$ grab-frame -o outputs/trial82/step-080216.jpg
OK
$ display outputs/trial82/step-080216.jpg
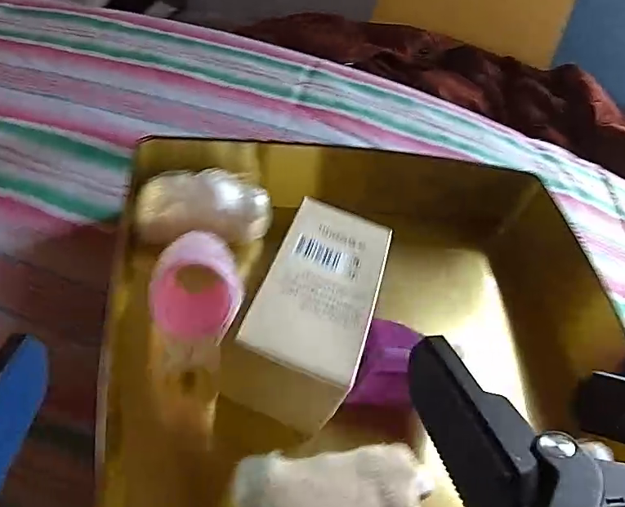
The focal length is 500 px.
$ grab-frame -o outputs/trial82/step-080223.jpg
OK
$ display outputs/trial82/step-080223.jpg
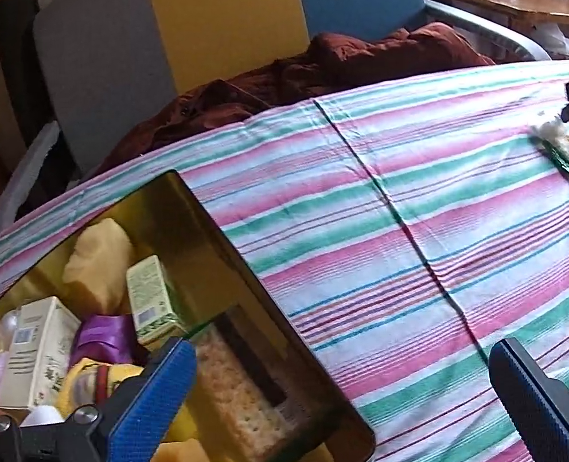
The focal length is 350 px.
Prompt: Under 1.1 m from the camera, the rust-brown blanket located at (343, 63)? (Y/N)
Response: Y

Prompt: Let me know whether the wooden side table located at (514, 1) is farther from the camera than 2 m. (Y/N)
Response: N

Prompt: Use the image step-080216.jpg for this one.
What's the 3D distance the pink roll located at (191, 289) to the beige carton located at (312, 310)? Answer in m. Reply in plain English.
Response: Just about 0.052 m.

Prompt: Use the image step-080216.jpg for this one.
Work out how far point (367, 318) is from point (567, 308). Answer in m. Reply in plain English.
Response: 0.171 m

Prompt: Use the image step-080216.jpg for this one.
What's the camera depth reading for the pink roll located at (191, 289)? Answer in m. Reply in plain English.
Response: That's 0.190 m.

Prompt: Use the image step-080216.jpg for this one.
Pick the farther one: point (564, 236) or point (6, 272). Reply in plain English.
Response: That's point (564, 236).

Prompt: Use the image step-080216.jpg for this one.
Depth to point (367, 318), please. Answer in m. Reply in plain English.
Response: Close to 0.217 m.

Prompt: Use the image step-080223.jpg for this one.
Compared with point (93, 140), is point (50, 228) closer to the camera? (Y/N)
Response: Y

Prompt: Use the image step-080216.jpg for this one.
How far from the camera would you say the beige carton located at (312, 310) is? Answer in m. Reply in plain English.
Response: It's about 0.211 m away.

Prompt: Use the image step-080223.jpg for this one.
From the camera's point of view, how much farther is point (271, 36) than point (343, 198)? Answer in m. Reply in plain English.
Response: Something like 0.528 m.

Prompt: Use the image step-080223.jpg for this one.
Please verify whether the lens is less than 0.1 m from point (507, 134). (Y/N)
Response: N

